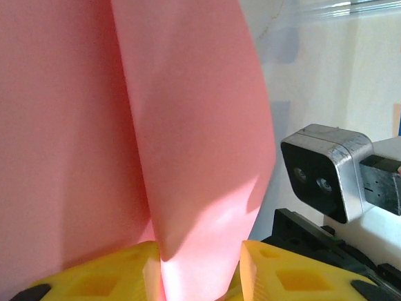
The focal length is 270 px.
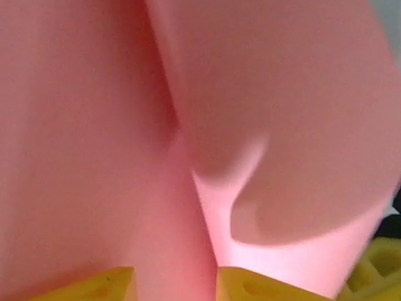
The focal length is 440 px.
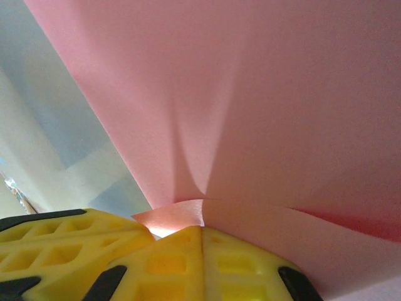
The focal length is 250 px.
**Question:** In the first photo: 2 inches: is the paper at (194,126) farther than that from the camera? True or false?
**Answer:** True.

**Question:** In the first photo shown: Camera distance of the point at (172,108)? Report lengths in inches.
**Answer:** 3

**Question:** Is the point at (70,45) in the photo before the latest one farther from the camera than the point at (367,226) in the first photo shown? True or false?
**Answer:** False.

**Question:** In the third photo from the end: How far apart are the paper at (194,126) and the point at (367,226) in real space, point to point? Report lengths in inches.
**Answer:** 5

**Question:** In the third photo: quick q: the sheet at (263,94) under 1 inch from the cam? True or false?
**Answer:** False.

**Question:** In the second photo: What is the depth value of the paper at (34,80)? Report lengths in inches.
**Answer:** 3

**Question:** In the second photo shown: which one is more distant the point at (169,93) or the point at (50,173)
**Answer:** point at (169,93)

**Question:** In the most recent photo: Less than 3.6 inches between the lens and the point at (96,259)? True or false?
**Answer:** True.

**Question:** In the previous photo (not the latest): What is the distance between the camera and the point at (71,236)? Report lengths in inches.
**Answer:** 4

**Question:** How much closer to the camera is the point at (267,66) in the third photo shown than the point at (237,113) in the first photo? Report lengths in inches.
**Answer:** 2

